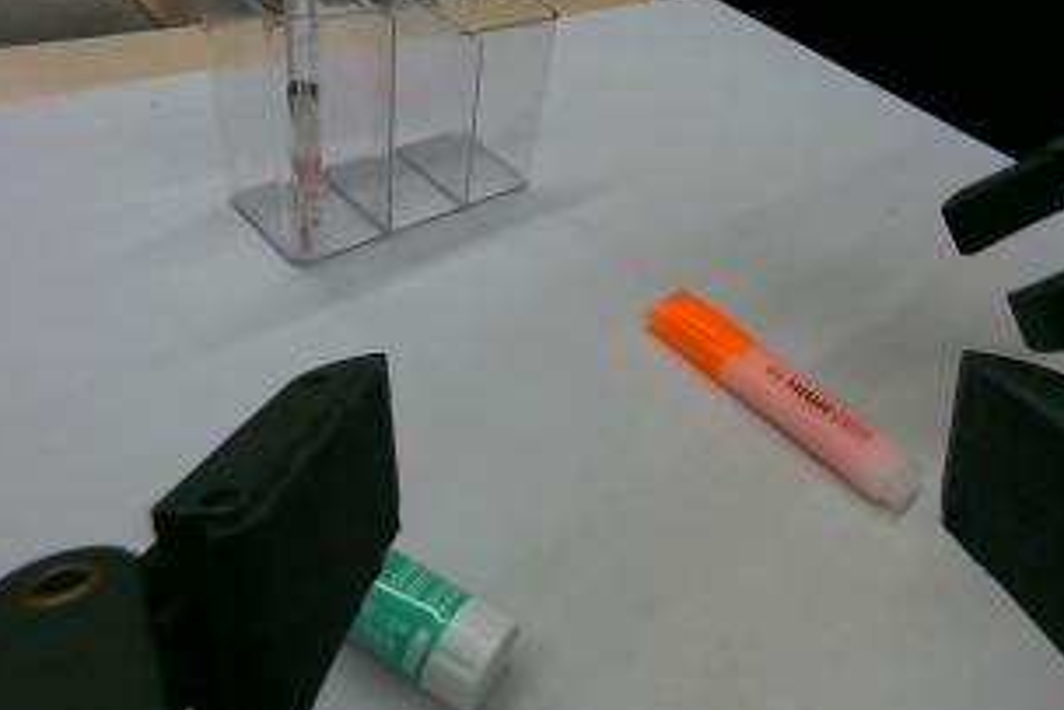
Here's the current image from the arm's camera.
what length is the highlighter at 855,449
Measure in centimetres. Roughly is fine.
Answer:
12
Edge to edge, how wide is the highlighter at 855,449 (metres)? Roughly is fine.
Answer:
0.02
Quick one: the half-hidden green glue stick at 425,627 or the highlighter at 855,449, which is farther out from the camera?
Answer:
highlighter
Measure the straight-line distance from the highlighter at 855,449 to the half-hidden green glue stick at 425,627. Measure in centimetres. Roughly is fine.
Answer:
16
